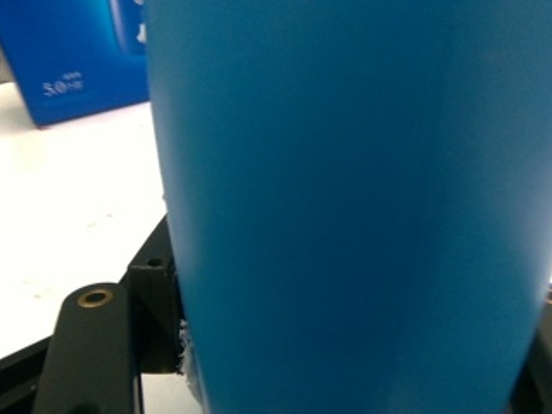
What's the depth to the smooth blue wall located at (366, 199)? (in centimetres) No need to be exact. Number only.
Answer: 4
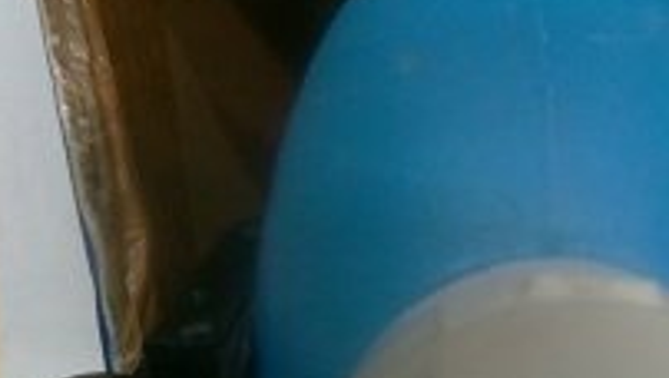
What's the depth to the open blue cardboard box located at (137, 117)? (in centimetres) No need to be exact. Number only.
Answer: 10
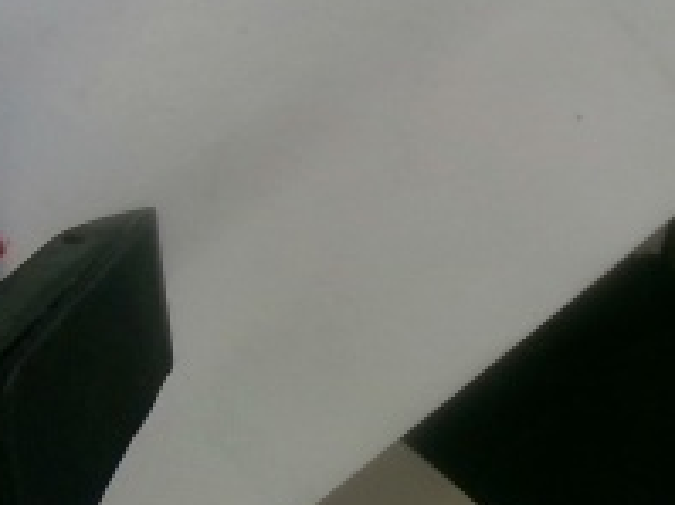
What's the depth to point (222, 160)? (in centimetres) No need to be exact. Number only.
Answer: 26
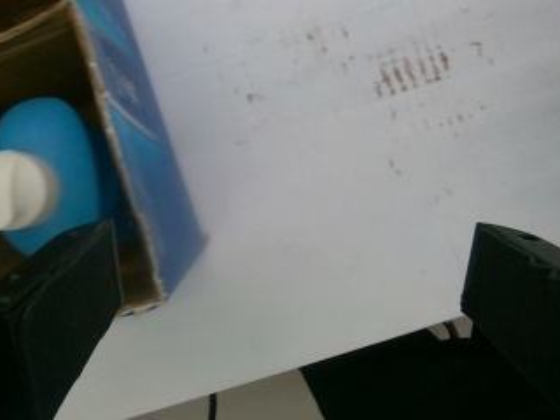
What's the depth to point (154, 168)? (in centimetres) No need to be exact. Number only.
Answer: 24
